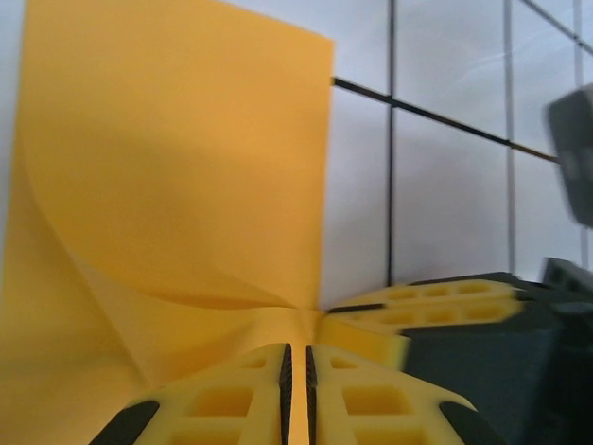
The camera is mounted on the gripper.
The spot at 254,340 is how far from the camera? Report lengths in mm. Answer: About 125mm
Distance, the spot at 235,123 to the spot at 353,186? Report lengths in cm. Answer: About 5.4cm
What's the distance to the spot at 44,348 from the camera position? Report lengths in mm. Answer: About 93mm
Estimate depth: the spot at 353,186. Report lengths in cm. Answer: About 15.2cm
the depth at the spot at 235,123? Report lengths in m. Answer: About 0.126m
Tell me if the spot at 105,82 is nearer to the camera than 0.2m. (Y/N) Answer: Y
